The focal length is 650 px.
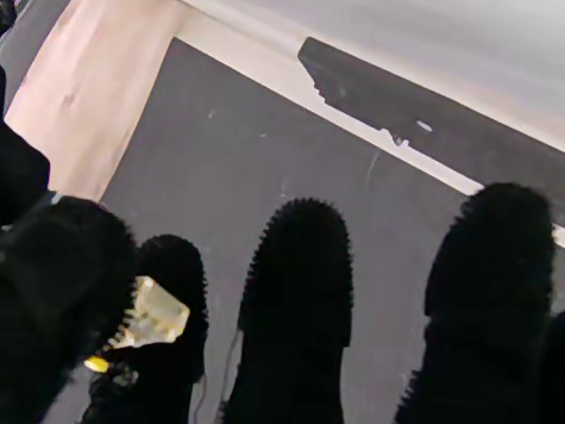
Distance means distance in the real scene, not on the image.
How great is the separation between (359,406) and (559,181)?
0.749 feet

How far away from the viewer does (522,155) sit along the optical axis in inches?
20.39

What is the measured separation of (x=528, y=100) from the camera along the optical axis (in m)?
0.465

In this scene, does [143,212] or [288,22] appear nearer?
[288,22]

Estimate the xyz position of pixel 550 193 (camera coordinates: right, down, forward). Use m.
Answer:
(0.194, -0.011, 0.503)

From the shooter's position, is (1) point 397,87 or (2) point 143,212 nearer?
(1) point 397,87

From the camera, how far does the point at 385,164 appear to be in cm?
57.5

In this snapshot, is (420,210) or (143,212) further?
(143,212)

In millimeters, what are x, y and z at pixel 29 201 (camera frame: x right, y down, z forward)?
(-66, -3, 165)

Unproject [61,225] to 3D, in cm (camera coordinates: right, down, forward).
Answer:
(-2.7, 0.2, 7.8)

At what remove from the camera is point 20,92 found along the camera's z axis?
2.620 ft

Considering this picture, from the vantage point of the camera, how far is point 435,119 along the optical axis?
56.0 centimetres

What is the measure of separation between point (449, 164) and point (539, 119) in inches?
3.02

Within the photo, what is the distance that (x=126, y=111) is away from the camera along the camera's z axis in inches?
29.80

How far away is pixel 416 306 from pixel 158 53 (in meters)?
0.420

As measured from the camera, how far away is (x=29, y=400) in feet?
0.214

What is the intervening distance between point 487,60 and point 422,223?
156mm

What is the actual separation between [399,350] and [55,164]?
460mm

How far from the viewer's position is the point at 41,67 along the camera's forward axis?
31.33 inches

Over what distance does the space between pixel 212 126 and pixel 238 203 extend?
0.310 feet

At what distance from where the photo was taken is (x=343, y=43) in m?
0.570
